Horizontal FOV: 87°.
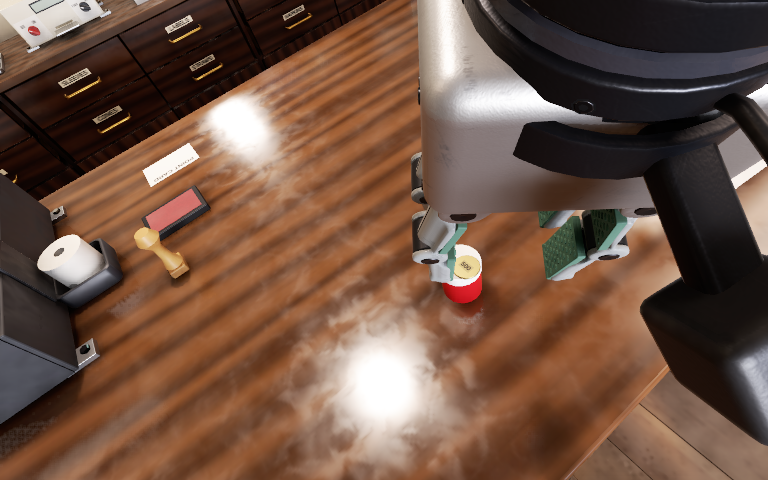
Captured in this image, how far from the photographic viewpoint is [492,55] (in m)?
0.074

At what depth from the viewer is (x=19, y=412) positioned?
45.0 centimetres

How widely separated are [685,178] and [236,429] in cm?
41.2

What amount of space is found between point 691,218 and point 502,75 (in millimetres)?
44

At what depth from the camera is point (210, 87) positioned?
63.93 inches

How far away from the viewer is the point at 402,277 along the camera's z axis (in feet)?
1.458

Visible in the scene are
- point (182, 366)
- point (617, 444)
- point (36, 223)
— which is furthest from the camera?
point (617, 444)

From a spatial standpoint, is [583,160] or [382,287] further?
[382,287]

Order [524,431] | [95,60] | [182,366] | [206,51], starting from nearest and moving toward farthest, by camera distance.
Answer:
[524,431] → [182,366] → [95,60] → [206,51]

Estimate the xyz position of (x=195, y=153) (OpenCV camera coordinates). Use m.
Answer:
(-0.323, -0.148, 0.691)

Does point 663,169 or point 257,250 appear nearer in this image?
point 663,169

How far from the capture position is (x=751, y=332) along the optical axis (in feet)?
0.211

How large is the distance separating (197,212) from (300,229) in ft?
0.562

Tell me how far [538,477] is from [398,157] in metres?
0.407

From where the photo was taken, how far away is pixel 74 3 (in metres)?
1.357

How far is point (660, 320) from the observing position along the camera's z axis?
0.078 meters

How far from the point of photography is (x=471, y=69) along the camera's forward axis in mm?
73

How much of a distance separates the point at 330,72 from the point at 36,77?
1.162 meters

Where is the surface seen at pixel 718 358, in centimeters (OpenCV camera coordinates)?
(5.4, 1.9, 6.6)

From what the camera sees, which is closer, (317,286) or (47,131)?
(317,286)

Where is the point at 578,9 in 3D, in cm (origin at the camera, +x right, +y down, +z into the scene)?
(2.7, -3.1, 5.5)

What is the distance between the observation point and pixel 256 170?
62.4cm

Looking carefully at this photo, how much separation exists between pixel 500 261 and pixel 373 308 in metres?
0.144
